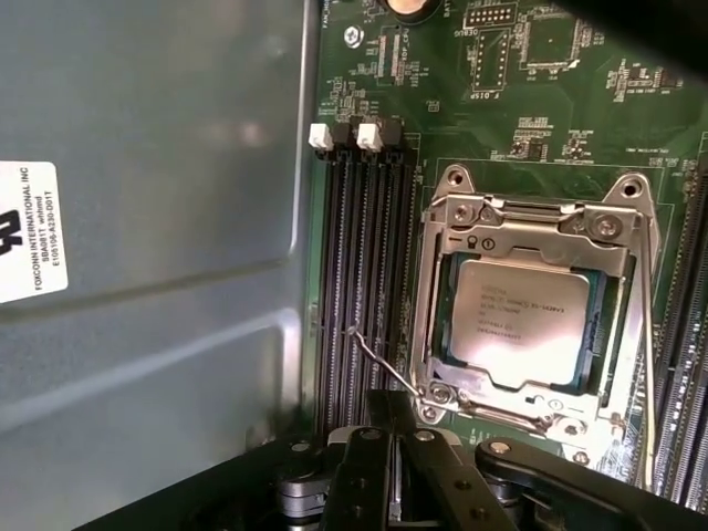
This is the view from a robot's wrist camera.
[request] How far off is the cpu from whoever took this picture? No need to be exact.
[reply] 15cm
[request] Measure the width of the cpu from the image. No need to be exact.
[reply] 4cm
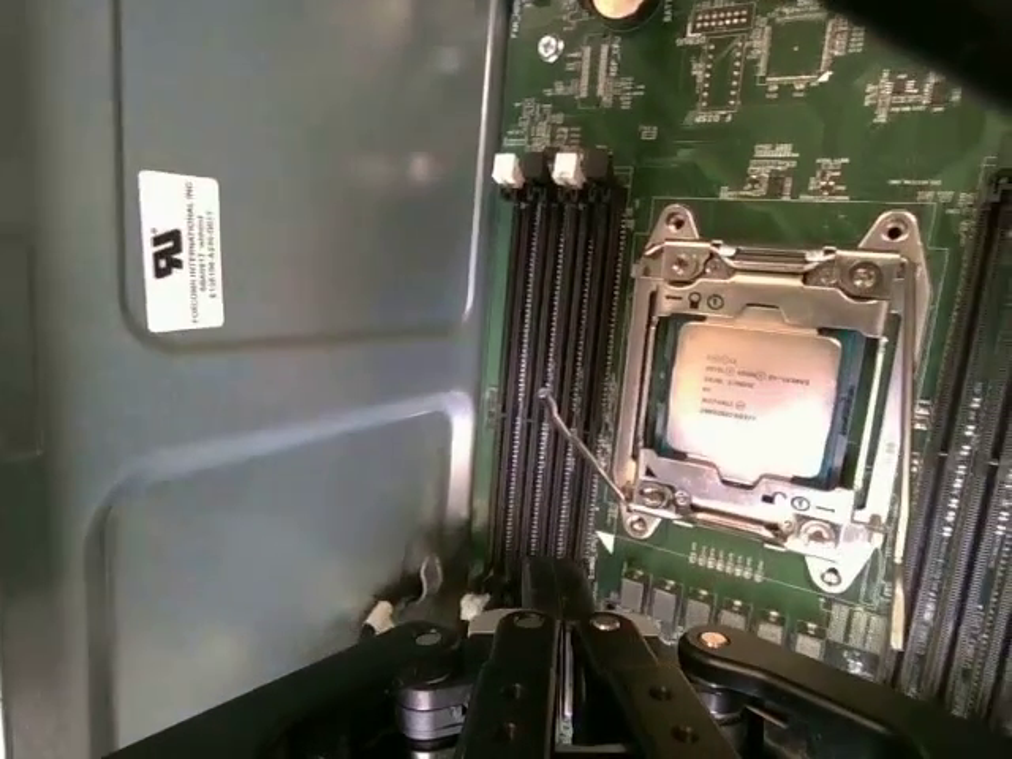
[request] How far off is the cpu from whoever took this picture? No need to be exact.
[reply] 17cm
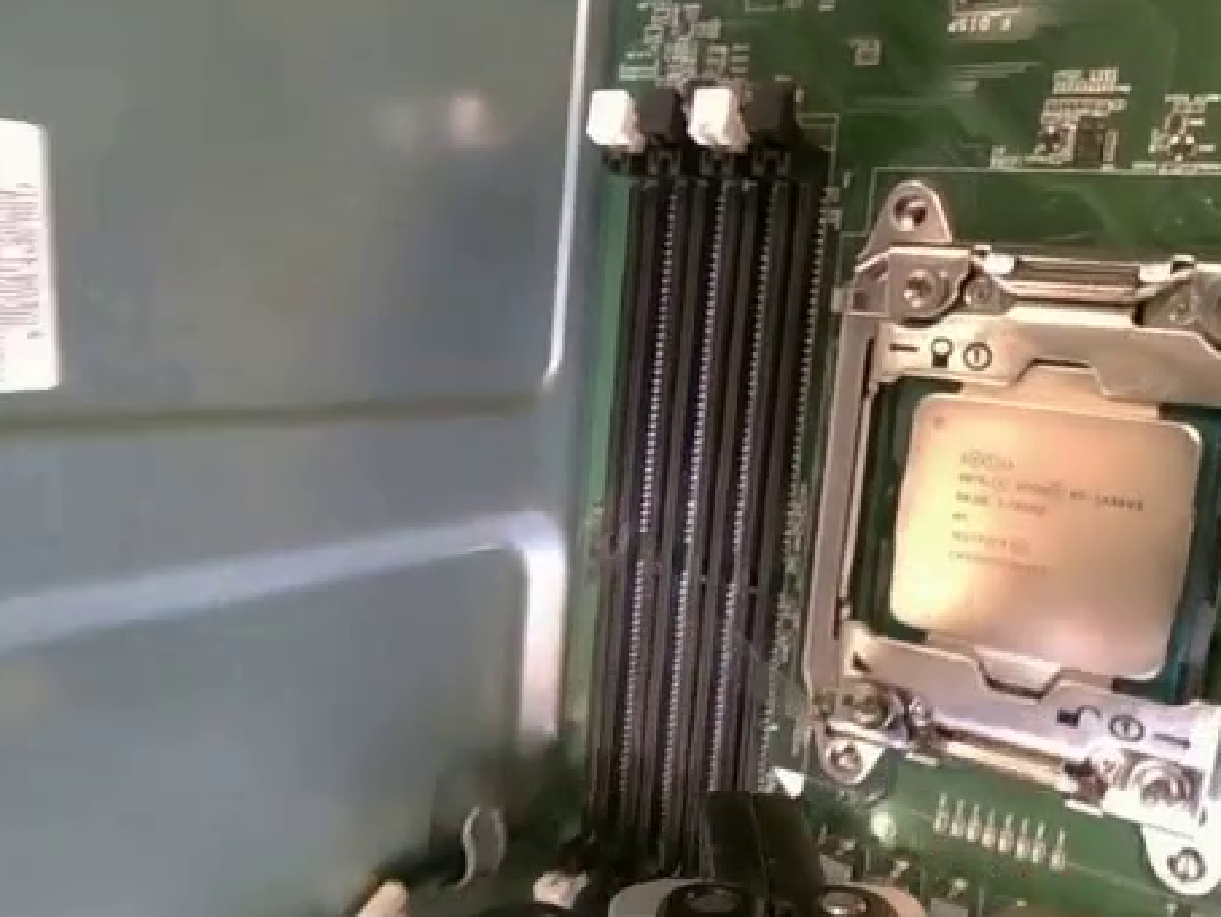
[request] How far off is the cpu from whoever took this picture? No need to be exact.
[reply] 16cm
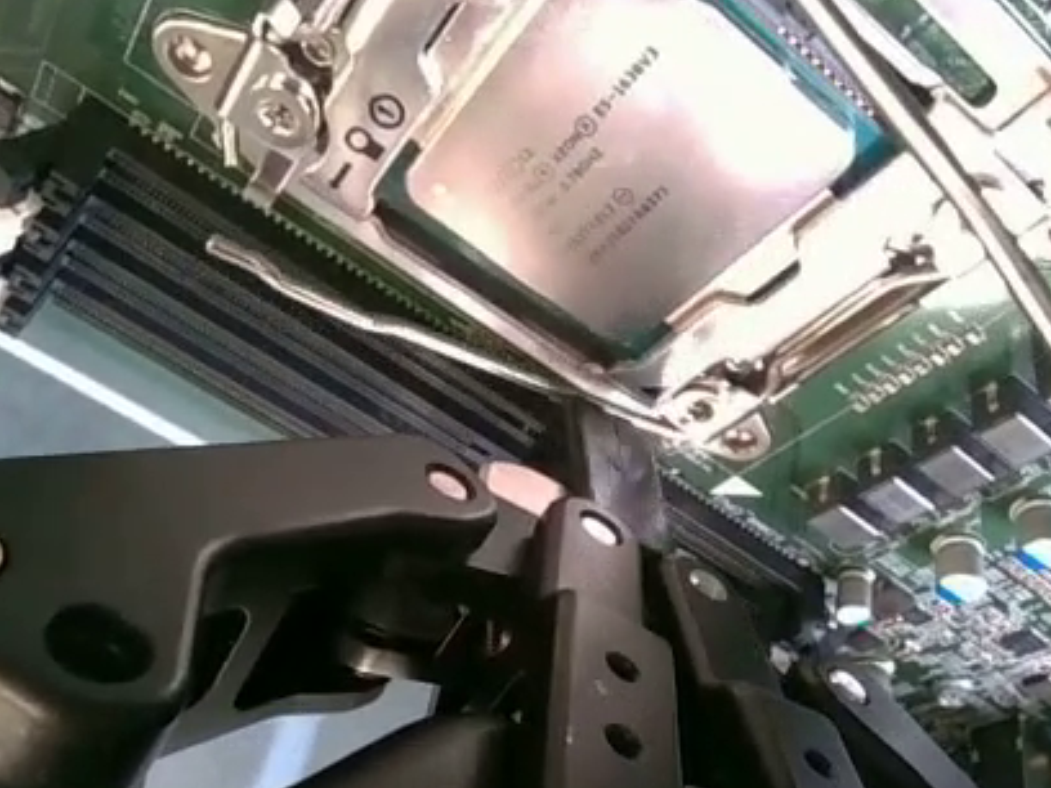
[request] How far off is the cpu from whoever took this picture? No need to be exact.
[reply] 11cm
